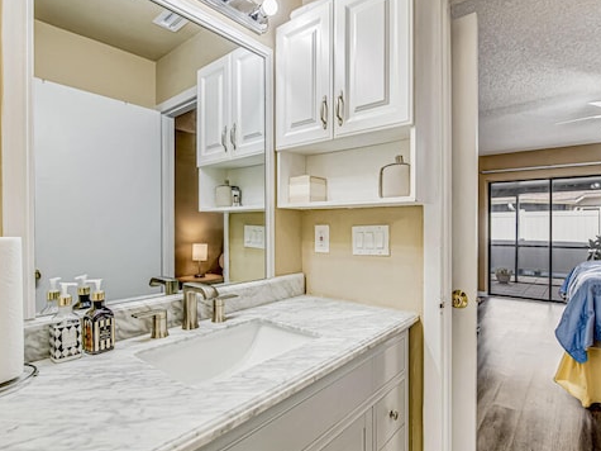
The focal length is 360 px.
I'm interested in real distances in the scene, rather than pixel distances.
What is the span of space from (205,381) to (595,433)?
2.33 metres

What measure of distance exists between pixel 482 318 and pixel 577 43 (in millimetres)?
3308

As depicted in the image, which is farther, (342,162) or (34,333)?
(342,162)

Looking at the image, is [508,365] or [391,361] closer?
[391,361]

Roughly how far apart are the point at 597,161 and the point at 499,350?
3433 millimetres

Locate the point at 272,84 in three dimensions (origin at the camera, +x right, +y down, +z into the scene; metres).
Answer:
(-0.12, -0.62, 1.60)

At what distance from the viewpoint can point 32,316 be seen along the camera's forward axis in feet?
3.07

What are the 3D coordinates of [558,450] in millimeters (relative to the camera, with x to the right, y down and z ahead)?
(1412, 1227, 1910)

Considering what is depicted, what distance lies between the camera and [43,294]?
0.97 metres

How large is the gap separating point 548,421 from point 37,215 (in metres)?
2.83

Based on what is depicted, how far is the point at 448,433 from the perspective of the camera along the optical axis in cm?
138

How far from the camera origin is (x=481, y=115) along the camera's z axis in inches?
153

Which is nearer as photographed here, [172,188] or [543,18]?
[172,188]

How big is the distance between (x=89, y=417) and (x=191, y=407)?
17 centimetres

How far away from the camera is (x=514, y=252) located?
601 centimetres

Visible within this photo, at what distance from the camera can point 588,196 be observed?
208 inches

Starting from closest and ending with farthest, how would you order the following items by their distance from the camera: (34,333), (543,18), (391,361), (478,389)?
(34,333) → (391,361) → (543,18) → (478,389)

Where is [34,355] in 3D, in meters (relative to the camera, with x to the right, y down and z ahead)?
(-0.65, 0.32, 0.91)

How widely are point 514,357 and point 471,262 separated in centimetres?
244

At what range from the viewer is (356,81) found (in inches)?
51.2

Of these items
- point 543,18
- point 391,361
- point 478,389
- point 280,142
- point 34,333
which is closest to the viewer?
point 34,333

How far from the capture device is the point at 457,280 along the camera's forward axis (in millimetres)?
1423

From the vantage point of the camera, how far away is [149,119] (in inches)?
48.0
